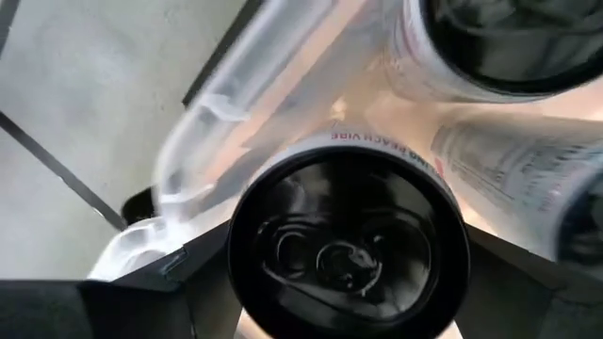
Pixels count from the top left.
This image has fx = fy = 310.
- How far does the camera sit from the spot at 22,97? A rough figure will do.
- 118 centimeters.
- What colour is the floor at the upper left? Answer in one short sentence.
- The floor is grey.
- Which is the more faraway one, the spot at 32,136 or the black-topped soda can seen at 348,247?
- The spot at 32,136.
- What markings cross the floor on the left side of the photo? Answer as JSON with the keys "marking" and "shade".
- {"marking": "straight lines", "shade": "dark"}
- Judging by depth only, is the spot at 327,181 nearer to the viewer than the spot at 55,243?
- Yes.
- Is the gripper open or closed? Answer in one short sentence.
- The gripper is open, with its jaws apart on either side of a round container.
